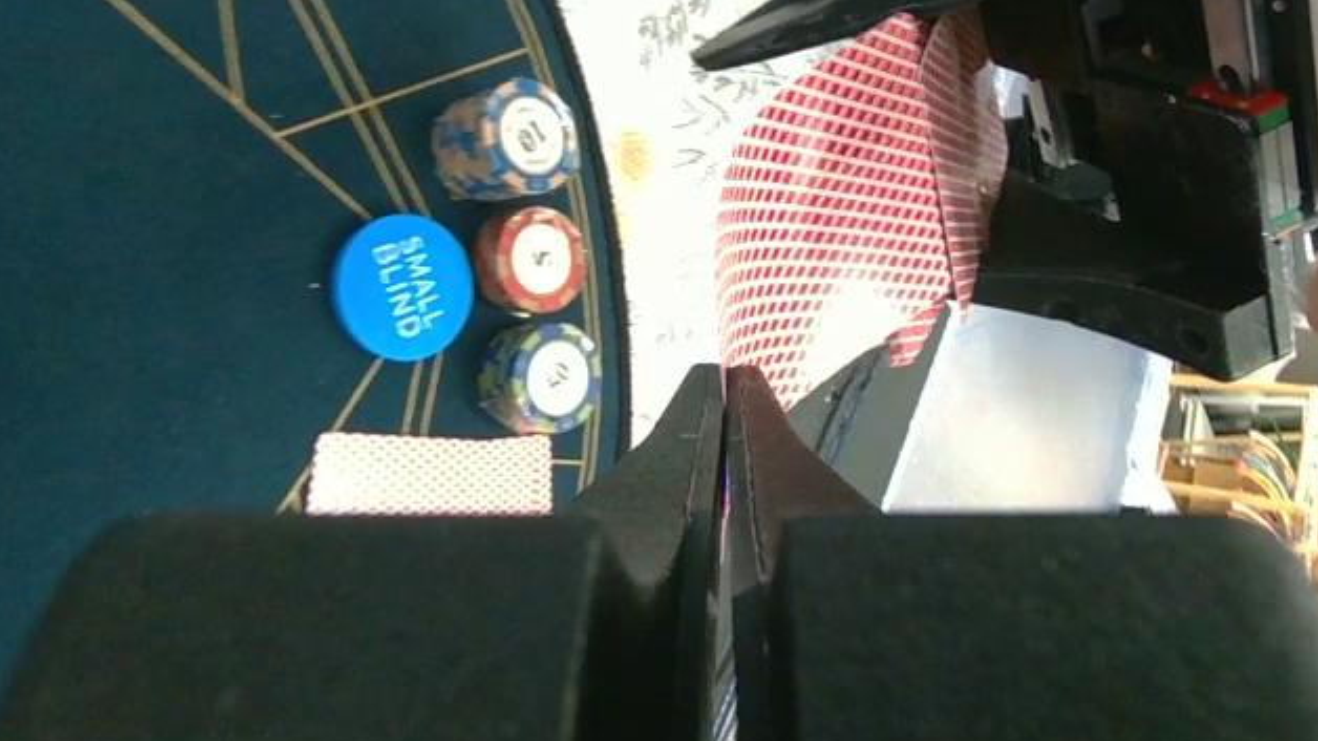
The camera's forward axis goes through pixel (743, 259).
[request] Output the position of the blue disc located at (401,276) relative to the camera: x, y, z in cm, axes x right, y down, z forward.
[reply] (-11.6, 0.6, 30.6)
